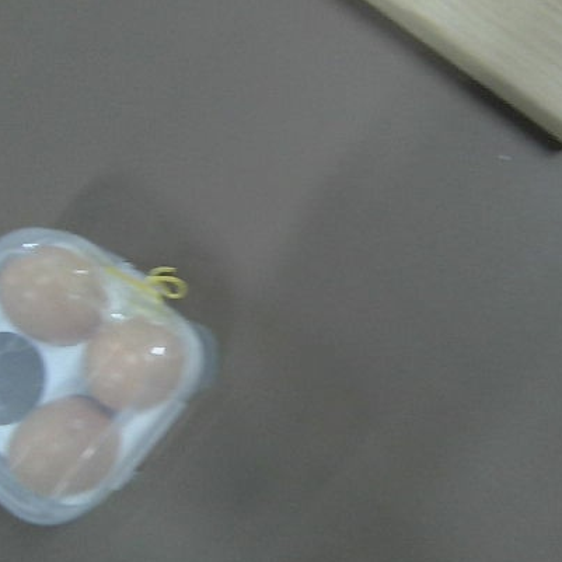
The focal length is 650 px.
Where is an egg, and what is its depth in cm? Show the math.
Pixel: (52, 296)
Edge pixels: (30, 336), (72, 253)
Apparent size = √((72 - 30)² + (336 - 253)²) = 93 px
Actual size ≈ 4.1 cm
Distance = focal length · actual size / apparent size = 650 · 4.1 / 93 = 28.7 cm
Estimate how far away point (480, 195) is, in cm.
31.0
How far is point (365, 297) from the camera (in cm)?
31.3
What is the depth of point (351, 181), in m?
0.317
